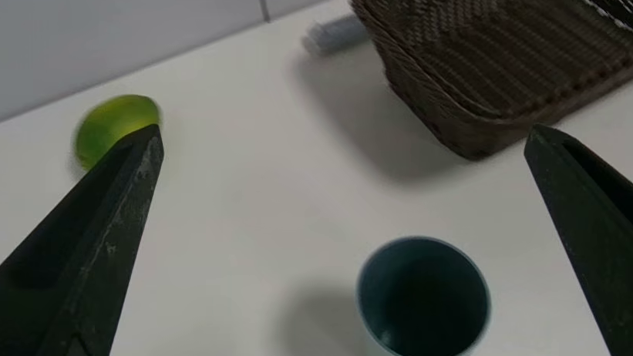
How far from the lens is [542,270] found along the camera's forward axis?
0.385 m

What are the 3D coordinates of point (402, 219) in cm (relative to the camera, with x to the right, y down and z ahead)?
(7.1, 3.4, 42.0)

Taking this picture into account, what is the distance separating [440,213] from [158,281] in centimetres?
23.9

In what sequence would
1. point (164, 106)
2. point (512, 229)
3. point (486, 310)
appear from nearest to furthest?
point (486, 310) → point (512, 229) → point (164, 106)

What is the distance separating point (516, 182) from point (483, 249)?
0.231 feet

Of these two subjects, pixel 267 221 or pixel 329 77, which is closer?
pixel 267 221

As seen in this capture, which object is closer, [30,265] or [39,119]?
[30,265]

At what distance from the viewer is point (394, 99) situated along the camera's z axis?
489 millimetres

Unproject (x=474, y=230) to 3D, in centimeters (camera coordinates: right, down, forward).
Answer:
(12.7, 4.2, 40.7)

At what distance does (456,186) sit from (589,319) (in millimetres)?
136

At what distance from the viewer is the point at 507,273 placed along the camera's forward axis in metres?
0.386

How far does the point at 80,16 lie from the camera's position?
47.1cm

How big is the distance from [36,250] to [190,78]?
479 mm

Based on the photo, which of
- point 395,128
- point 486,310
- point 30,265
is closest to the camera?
point 30,265

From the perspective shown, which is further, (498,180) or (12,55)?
(12,55)

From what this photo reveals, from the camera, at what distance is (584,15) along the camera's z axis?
514 millimetres

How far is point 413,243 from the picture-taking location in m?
0.294

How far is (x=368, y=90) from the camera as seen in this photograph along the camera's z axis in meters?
0.498

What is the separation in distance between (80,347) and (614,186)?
0.321ft

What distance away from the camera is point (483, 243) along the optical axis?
40.1cm

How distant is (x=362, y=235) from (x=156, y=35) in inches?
12.27

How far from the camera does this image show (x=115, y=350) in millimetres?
383

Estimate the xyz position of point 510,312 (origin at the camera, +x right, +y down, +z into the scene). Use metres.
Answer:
(0.141, 0.097, 0.371)
